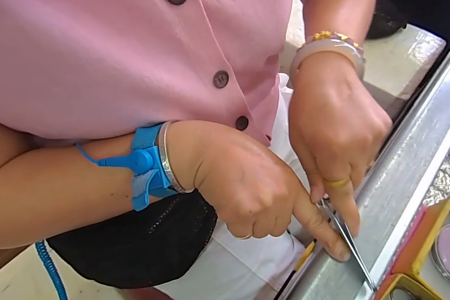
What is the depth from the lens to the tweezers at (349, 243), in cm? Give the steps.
Opposite edges: (322, 198), (377, 289)
Physical size parallel to the image plane ~ 8.2 cm
Size in the image = sqrt((377 - 322)**2 + (289 - 198)**2) = 106 px
Focal length ~ 260 px
Depth = focal length * physical size / size in the image = 260 * 8.2 / 106 = 20.1 cm
